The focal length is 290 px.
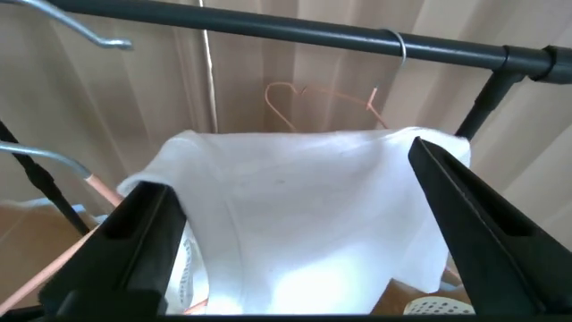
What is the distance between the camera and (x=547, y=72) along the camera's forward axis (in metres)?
0.274

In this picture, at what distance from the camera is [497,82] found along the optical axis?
301mm

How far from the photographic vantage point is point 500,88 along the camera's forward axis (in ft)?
0.992
